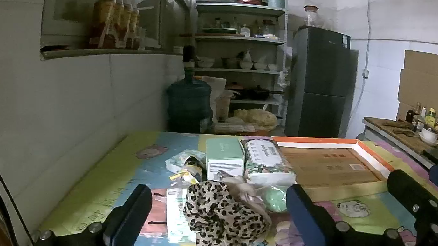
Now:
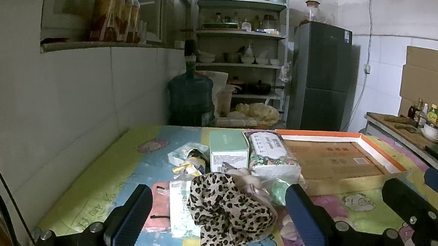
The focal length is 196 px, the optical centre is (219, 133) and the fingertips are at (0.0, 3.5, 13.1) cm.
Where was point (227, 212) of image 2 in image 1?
[221, 219]
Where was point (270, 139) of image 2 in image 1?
[266, 146]
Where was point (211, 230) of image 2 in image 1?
[206, 237]
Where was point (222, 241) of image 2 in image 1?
out of view
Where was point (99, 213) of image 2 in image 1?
[98, 218]
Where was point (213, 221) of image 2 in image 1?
[208, 227]
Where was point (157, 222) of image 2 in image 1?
[155, 228]
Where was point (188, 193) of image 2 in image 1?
[184, 200]
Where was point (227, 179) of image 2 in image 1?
[222, 187]
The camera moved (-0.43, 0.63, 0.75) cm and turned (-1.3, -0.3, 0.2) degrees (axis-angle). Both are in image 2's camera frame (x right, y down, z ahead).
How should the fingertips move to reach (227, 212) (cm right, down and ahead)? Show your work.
Same point in image 1: (221, 219)
Lens distortion: small
With the camera's turn undone = (221, 219) rotated by (1.3, 0.3, -0.2) degrees = (222, 214)
Shift in x = 222 - 227 = -5 px, too small to triangulate
Estimated depth ≈ 20.9 cm
Right of the camera ≈ 0.9 cm
Down from the camera ≈ 9.0 cm
From the fingertips = (right, down, depth) - fingertips = (0.9, 9.0, 20.9) - (0.0, 3.5, 13.1) = (0.9, 5.5, 7.8) cm
Between the fingers? no
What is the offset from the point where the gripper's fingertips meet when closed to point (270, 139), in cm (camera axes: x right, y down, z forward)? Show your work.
Same point in image 1: (266, 146)
Lens distortion: small
With the camera's turn undone = (266, 146) rotated by (1.3, 0.3, -0.2) degrees = (267, 141)
Shift in x = 267 - 270 = -3 px, too small to triangulate
Estimated depth ≈ 37.5 cm
Right of the camera ≈ 10.0 cm
Down from the camera ≈ 1.2 cm
From the fingertips = (right, down, depth) - fingertips = (10.0, 1.2, 37.5) - (0.0, 3.5, 13.1) = (10.0, -2.3, 24.4) cm
Between the fingers? no
